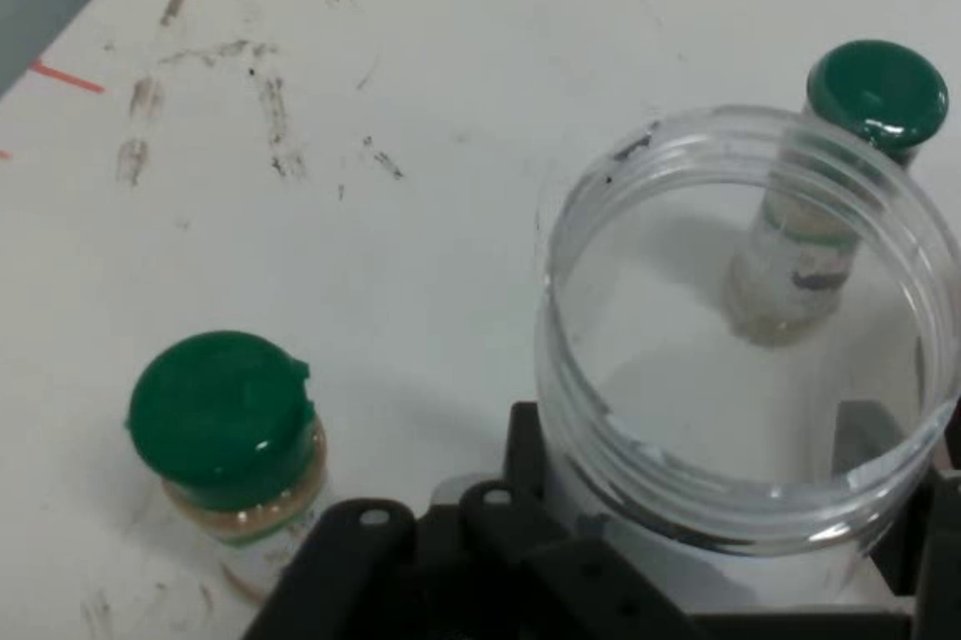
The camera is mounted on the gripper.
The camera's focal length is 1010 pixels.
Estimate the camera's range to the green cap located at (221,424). 213 mm
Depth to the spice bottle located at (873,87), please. 267 mm
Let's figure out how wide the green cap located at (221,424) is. 37 mm
